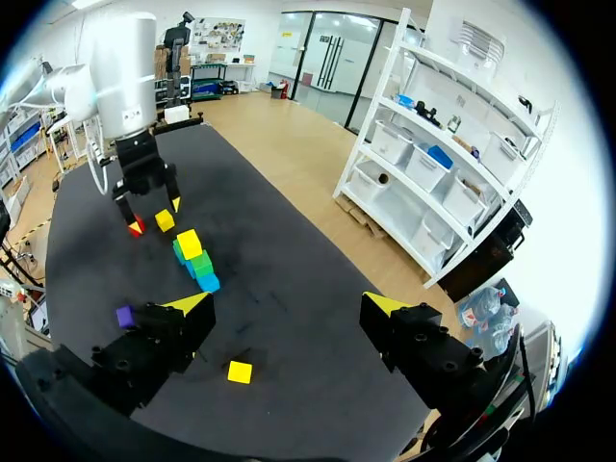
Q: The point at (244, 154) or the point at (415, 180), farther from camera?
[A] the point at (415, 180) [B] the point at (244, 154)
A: B
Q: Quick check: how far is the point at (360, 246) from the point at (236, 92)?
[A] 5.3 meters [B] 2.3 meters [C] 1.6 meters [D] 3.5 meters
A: D
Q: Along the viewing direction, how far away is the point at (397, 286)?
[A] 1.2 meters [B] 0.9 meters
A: A
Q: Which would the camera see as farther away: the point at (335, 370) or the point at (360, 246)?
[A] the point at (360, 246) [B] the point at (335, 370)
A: A
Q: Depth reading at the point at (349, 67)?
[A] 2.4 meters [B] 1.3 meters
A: A
